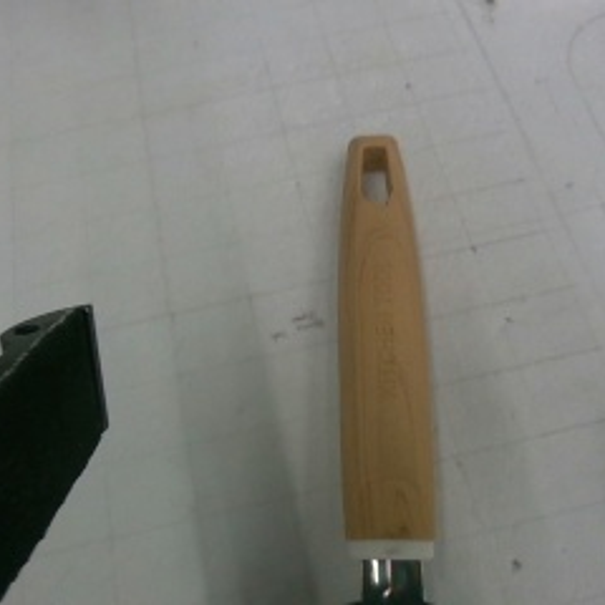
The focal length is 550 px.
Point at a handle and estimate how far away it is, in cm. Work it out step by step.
Position in the image: (384, 366)
Opposite edges: (338, 372), (429, 369)
Size in the image = √((429 - 338)² + (372 - 369)²) = 91 px
Actual size ≈ 2.3 cm
Distance = focal length × actual size / size in the image = 550 × 2.3 / 91 = 13.9 cm
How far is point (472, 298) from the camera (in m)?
0.162
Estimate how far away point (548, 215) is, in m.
0.172
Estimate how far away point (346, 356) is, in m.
0.140
